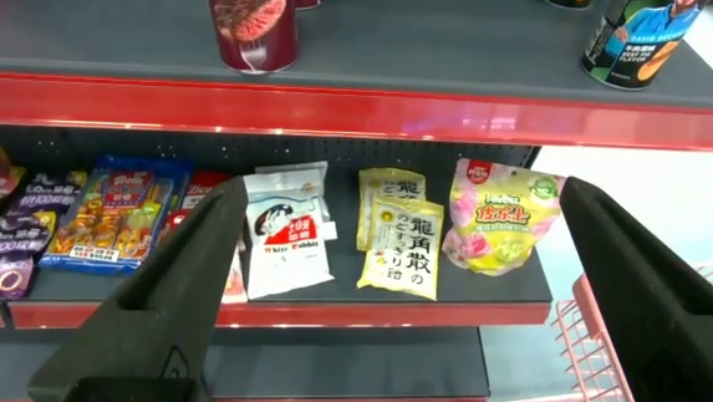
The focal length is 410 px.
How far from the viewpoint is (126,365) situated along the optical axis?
67mm

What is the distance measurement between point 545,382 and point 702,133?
38.14 inches

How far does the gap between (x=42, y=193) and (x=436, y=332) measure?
0.894m

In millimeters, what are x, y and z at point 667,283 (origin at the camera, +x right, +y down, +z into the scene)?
(64, 17, 82)

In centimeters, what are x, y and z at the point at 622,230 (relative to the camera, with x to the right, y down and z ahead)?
(6.5, 0.7, 9.7)

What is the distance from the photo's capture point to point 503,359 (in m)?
1.158

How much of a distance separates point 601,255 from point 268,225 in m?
0.636

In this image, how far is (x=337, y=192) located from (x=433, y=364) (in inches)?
20.03

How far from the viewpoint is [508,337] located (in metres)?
1.195

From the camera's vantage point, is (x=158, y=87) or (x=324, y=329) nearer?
(x=158, y=87)

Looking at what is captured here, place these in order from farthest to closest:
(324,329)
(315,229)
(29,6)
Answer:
(324,329)
(315,229)
(29,6)

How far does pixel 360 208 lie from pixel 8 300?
576mm

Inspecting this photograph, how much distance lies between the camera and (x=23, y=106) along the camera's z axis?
33.7 cm

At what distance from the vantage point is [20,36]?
0.361 metres

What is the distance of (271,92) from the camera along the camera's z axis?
13.01 inches

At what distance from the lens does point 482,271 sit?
2.319 ft

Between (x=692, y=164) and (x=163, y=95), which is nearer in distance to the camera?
(x=163, y=95)

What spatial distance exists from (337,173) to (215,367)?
0.561m

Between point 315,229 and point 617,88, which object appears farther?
point 315,229

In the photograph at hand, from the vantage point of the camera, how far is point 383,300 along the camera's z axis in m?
0.667

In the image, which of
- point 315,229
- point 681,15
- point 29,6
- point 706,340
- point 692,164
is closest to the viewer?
point 706,340

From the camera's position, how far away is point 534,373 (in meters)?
1.134

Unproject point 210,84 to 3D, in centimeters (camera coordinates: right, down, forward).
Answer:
(-11.6, -9.3, 33.1)
